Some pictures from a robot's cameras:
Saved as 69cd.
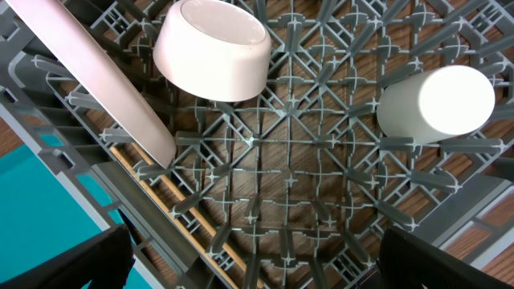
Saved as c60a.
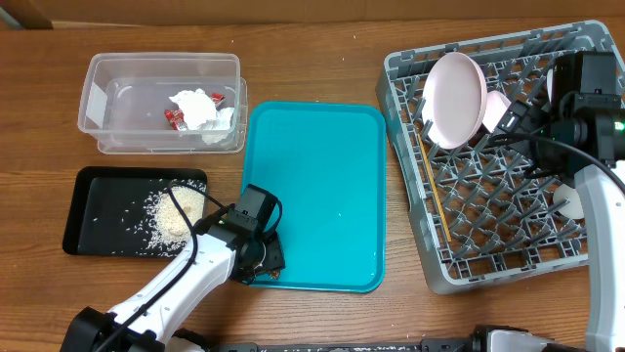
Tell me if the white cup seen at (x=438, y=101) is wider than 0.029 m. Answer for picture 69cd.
Yes
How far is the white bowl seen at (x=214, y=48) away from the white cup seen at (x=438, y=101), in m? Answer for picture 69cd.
0.190 m
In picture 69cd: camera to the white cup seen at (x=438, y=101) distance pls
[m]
0.213 m
